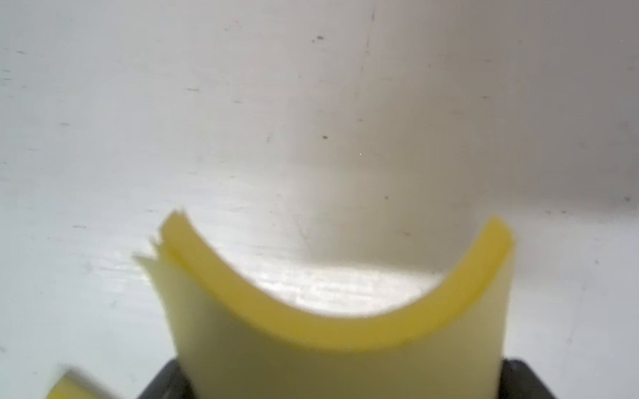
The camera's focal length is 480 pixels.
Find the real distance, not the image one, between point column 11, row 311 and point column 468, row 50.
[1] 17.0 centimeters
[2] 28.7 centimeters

1

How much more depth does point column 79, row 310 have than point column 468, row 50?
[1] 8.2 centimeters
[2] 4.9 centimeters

2

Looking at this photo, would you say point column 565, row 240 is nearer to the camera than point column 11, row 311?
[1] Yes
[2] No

1

